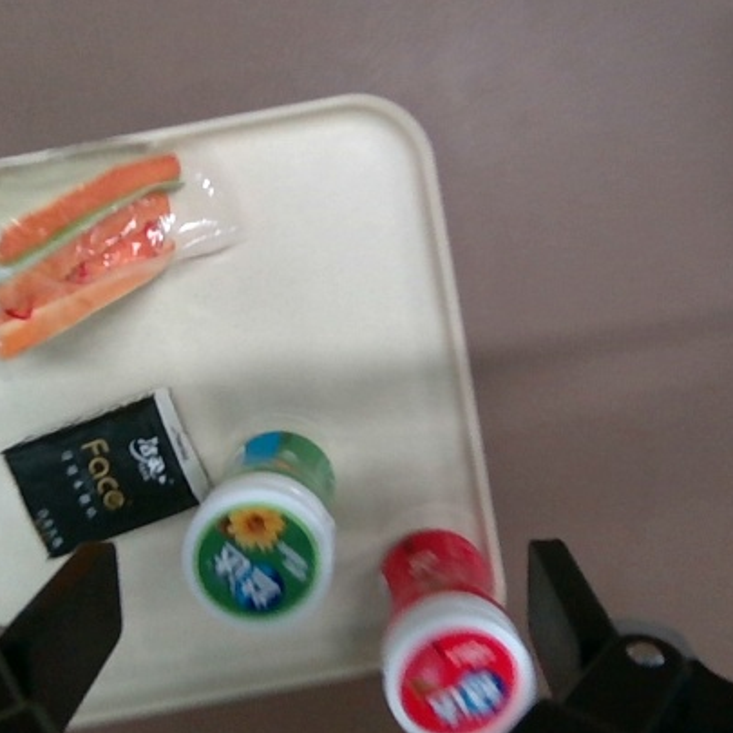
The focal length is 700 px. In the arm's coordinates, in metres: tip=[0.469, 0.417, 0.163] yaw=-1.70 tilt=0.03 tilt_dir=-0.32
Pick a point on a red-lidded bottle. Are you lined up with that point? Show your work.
Red-lidded bottle: at (456, 661)
Going straight down, the gripper lands at: (352, 388)
Offset right in the picture ≈ 0.039 m
Offset up in the picture ≈ -0.087 m
Picture right, in the arm's axes = (cos(yaw), sin(yaw)) = (cos(-1.70), sin(-1.70)) = (-0.129, -0.992)
Picture up, in the arm's axes = (-sin(yaw), cos(yaw)) = (0.992, -0.129)
Move = offset right × picture right + offset up × picture up = 0.039 × (-0.129, -0.992) + (-0.087) × (0.992, -0.129) = (-0.091, -0.027) m
Target = tip + move = (0.469, 0.417) + (-0.091, -0.027) = (0.378, 0.390) m
Length of the move = √((-0.091)² + (-0.027)²) = 0.095 m
Lined up (within 0.02 m)? 0.095 ≥ 0.02, so no
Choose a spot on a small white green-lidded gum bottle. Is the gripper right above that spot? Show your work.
Small white green-lidded gum bottle: at (259, 540)
Going straight down, the gripper lands at: (352, 388)
Offset right in the picture ≈ -0.033 m
Offset up in the picture ≈ -0.042 m
Picture right, in the arm's axes = (cos(yaw), sin(yaw)) = (cos(-1.70), sin(-1.70)) = (-0.129, -0.992)
Picture up, in the arm's axes = (-sin(yaw), cos(yaw)) = (0.992, -0.129)
Move = offset right × picture right + offset up × picture up = -0.033 × (-0.129, -0.992) + (-0.042) × (0.992, -0.129) = (-0.037, 0.038) m
Target = tip + move = (0.469, 0.417) + (-0.037, 0.038) = (0.432, 0.455) m
Length of the move = √((-0.037)² + 0.038²) = 0.053 m
Lined up (within 0.02 m)? 0.053 ≥ 0.02, so no
